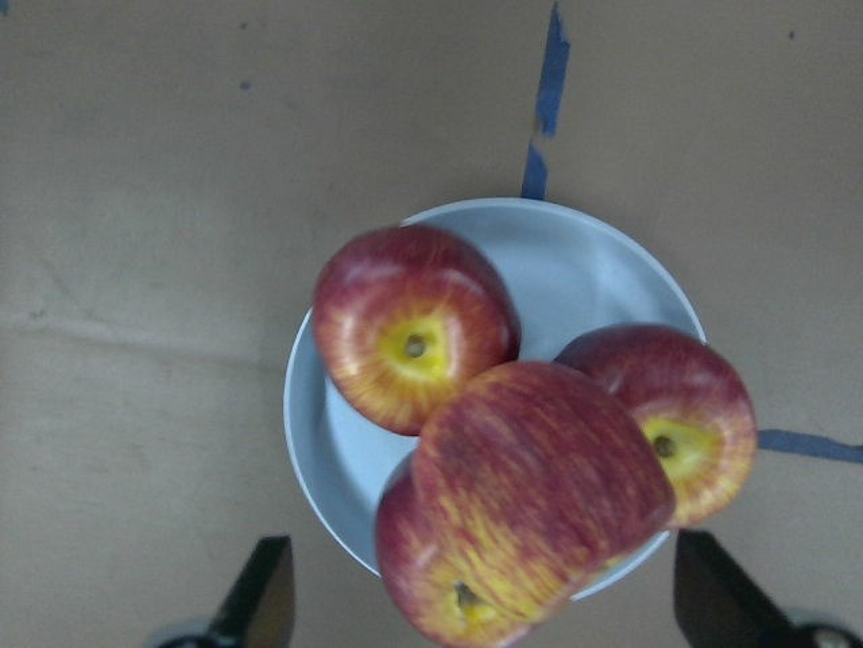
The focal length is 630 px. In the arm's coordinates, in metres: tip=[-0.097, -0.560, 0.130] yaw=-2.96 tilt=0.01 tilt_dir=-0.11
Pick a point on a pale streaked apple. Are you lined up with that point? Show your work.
Pale streaked apple: pixel (538, 473)
Going straight down, the gripper lands at: (478, 532)
Gap right in the image ≈ 0.016 m
Gap up in the image ≈ 0.018 m
Image right, in the arm's axes = (cos(yaw), sin(yaw)) = (cos(-2.96), sin(-2.96)) = (-0.984, -0.181)
Image up, in the arm's axes = (-sin(yaw), cos(yaw)) = (0.181, -0.984)
Move = gap right × image right + gap up × image up = 0.016 × (-0.984, -0.181) + 0.018 × (0.181, -0.984) = (-0.012, -0.021) m
Goal = tip + move = (-0.097, -0.560) + (-0.012, -0.021) = (-0.109, -0.581) m
Length of the move = √((-0.012)² + (-0.021)²) = 0.024 m
Lined up (within 0.02 m)? 0.024 ≥ 0.02, so no
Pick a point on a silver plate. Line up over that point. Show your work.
Silver plate: pixel (593, 257)
Going straight down, the gripper lands at: (478, 532)
Gap right in the image ≈ 0.054 m
Gap up in the image ≈ 0.074 m
Image right, in the arm's axes = (cos(yaw), sin(yaw)) = (cos(-2.96), sin(-2.96)) = (-0.984, -0.181)
Image up, in the arm's axes = (-sin(yaw), cos(yaw)) = (0.181, -0.984)
Move = gap right × image right + gap up × image up = 0.054 × (-0.984, -0.181) + 0.074 × (0.181, -0.984) = (-0.040, -0.083) m
Goal = tip + move = (-0.097, -0.560) + (-0.040, -0.083) = (-0.137, -0.643) m
Length of the move = √((-0.040)² + (-0.083)²) = 0.092 m
Already lined up (within 0.02 m)? 0.092 ≥ 0.02, so no
